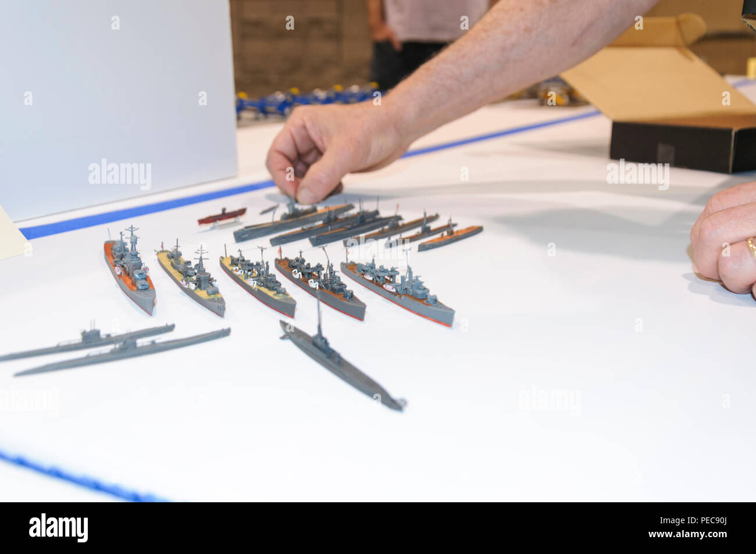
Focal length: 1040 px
How much does the model ship hull at pixel column 127, row 353 measure along its longest side? Answer in a sentence. -> It measures roughly 13.2 cm.
Calculate the distance from the orange-hulled model ship at pixel column 131, row 271 to the model ship hull at pixel column 127, row 353. Answer in a sentence. -> The distance is about 10.5 cm.
